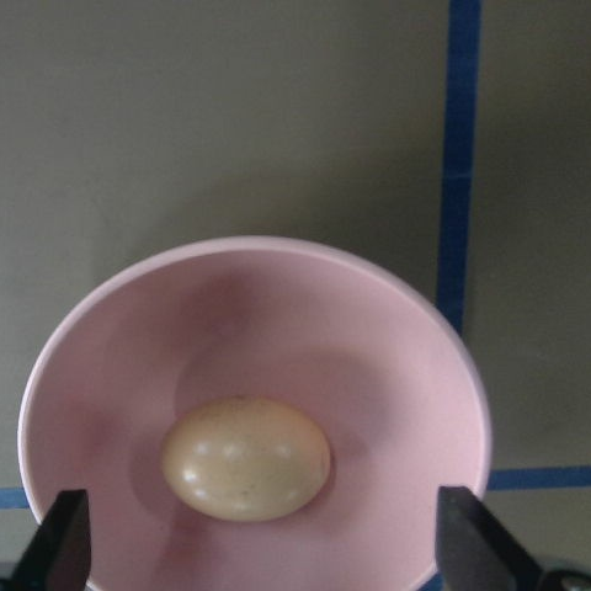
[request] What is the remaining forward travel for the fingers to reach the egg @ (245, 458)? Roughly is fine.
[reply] Estimated 3cm.
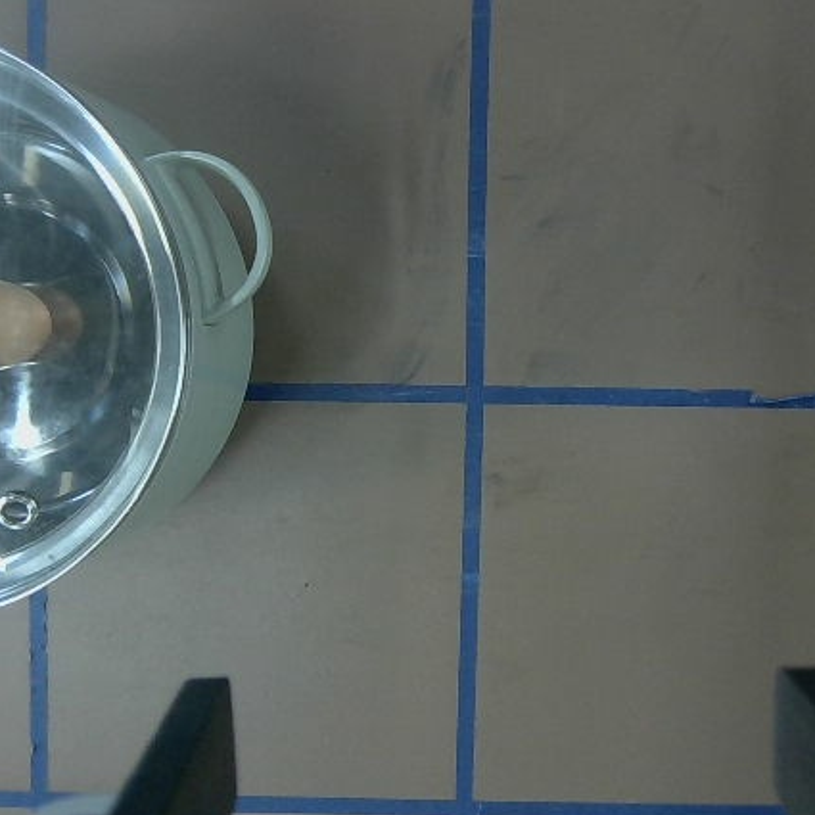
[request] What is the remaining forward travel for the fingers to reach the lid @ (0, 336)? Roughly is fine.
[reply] Estimated 26cm.
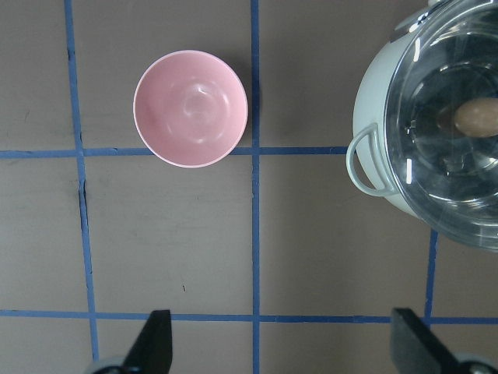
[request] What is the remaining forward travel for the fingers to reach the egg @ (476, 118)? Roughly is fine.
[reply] Estimated 24cm.
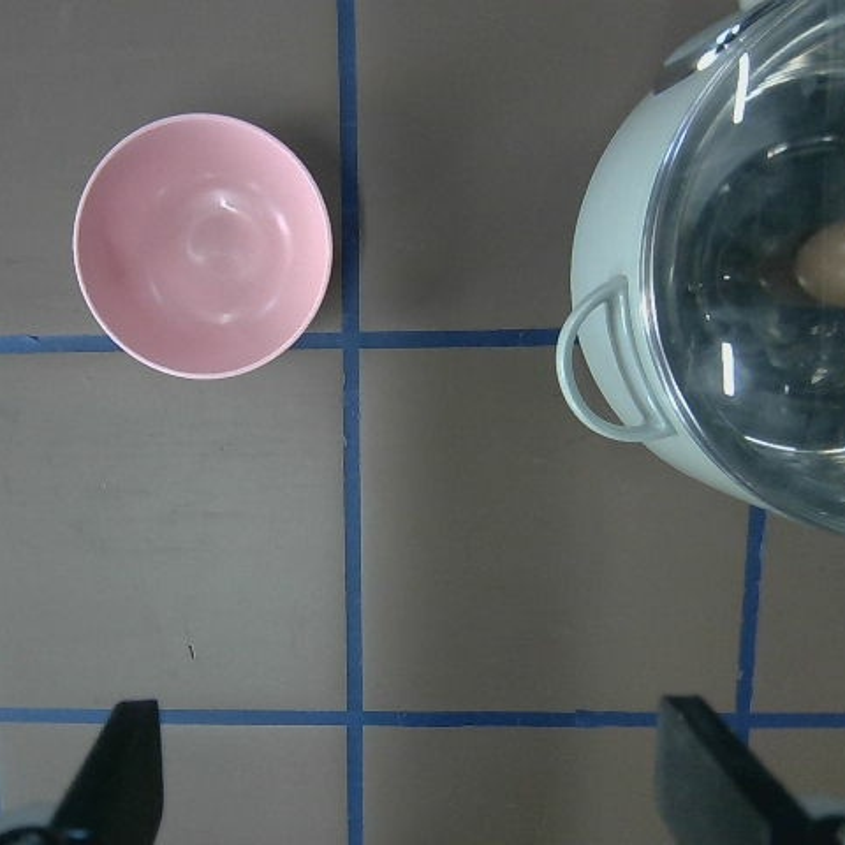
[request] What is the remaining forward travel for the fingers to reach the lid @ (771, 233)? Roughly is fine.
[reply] Estimated 27cm.
